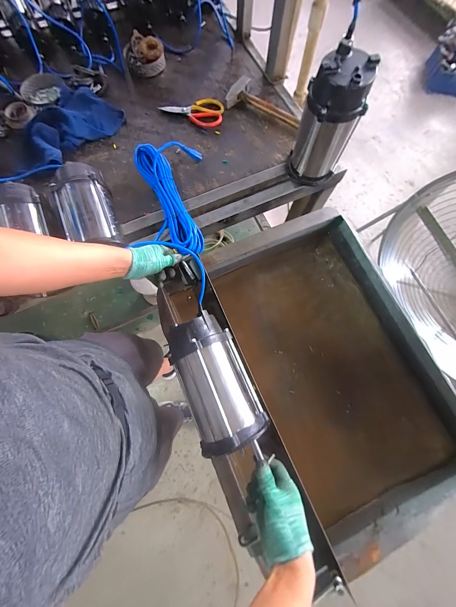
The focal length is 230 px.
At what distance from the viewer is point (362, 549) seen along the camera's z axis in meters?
0.480

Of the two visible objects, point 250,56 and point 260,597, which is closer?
point 260,597

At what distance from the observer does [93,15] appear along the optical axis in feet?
2.557

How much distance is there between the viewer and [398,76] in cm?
176.1

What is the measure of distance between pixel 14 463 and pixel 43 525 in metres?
0.065

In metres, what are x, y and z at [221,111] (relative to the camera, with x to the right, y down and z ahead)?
(-0.019, -0.616, 0.751)

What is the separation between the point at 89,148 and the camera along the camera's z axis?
719 millimetres

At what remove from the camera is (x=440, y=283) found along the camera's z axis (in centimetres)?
82.4

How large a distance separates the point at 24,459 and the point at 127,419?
183mm

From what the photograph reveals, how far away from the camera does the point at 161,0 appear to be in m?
0.810

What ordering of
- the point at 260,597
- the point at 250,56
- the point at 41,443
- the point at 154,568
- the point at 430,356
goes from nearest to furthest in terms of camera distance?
the point at 41,443 < the point at 260,597 < the point at 430,356 < the point at 250,56 < the point at 154,568

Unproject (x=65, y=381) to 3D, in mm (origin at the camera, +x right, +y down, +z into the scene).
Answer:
(-221, 106, 318)

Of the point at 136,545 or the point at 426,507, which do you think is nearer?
the point at 426,507

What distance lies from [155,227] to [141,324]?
82.5 centimetres

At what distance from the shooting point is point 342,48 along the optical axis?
0.455 meters

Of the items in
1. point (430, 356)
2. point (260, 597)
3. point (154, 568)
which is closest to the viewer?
point (260, 597)

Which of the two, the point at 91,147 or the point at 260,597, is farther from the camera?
the point at 91,147

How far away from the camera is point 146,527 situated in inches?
44.16

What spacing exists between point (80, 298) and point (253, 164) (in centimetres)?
122.6

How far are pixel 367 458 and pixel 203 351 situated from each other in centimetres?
56.3

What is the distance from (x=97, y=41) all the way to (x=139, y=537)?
2.105 metres

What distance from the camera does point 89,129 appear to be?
2.346ft

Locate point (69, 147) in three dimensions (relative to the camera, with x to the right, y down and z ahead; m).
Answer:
(-0.477, -0.471, 0.705)
